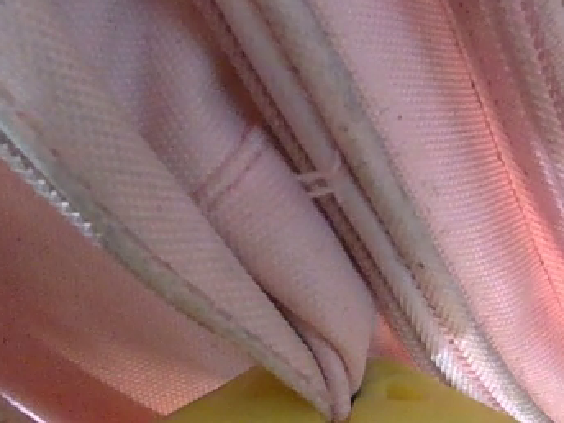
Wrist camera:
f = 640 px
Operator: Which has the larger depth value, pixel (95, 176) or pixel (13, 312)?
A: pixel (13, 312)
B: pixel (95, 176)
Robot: A
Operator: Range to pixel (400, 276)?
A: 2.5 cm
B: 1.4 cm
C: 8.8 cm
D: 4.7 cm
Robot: C
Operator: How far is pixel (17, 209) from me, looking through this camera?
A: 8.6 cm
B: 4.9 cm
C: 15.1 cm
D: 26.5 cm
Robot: A
